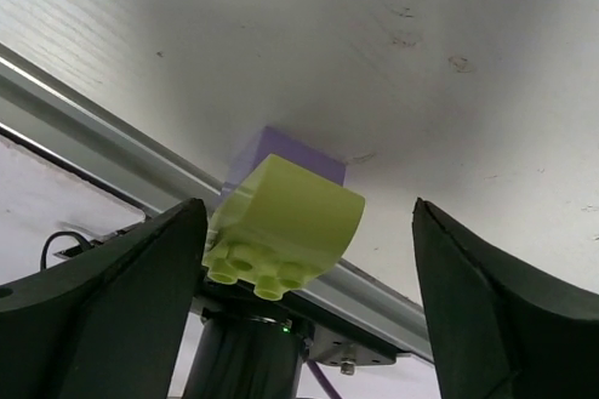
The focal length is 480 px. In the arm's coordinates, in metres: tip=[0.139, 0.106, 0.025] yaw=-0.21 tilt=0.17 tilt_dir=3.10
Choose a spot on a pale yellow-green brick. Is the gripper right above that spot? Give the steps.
Pale yellow-green brick: pixel (286, 220)
Going straight down, the gripper lands at: (308, 209)
Offset right in the picture ≈ -0.003 m
Offset up in the picture ≈ 0.015 m, ignoring height (the point only appears below the landing spot because of the viewpoint)
Picture right, in the arm's axes = (cos(yaw), sin(yaw)) = (cos(-0.21), sin(-0.21)) = (0.978, -0.208)
Picture up, in the arm's axes = (-sin(yaw), cos(yaw)) = (0.208, 0.978)
Move = offset right · picture right + offset up · picture up = -0.003 · (0.978, -0.208) + 0.015 · (0.208, 0.978) = (0.000, 0.015) m
Goal = tip + move = (0.139, 0.106) + (0.000, 0.015) = (0.139, 0.121) m
Length of the move = √(0.000² + 0.015²) = 0.015 m
Lined up (within 0.02 m)? 0.015 < 0.02, so yes
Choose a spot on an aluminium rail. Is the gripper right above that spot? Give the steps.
Aluminium rail: pixel (50, 100)
Going straight down, the gripper lands at: (308, 209)
Offset right in the picture ≈ -0.092 m
Offset up in the picture ≈ 0.013 m
Picture right, in the arm's axes = (cos(yaw), sin(yaw)) = (cos(-0.21), sin(-0.21)) = (0.978, -0.208)
Picture up, in the arm's axes = (-sin(yaw), cos(yaw)) = (0.208, 0.978)
Move = offset right · picture right + offset up · picture up = -0.092 · (0.978, -0.208) + 0.013 · (0.208, 0.978) = (-0.087, 0.032) m
Goal = tip + move = (0.139, 0.106) + (-0.087, 0.032) = (0.052, 0.138) m
Length of the move = √((-0.087)² + 0.032²) = 0.093 m
Lined up (within 0.02 m)? 0.093 ≥ 0.02, so no
